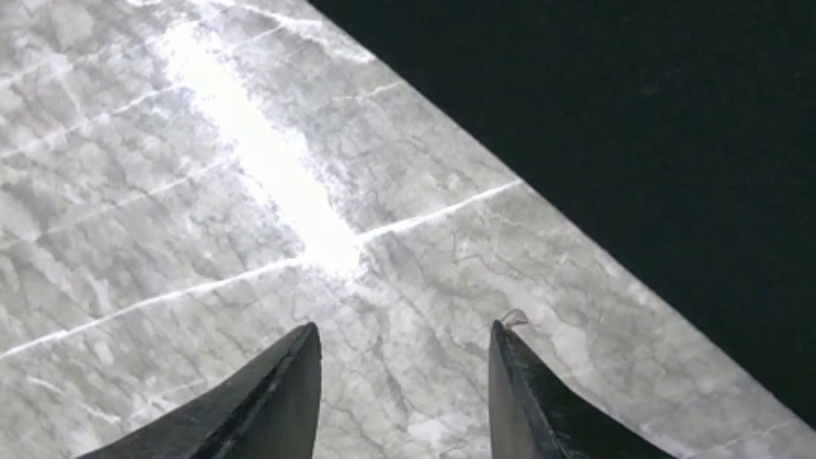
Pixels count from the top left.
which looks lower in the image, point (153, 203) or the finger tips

the finger tips

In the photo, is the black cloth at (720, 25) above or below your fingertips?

above

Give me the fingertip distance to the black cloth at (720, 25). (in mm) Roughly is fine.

141 millimetres

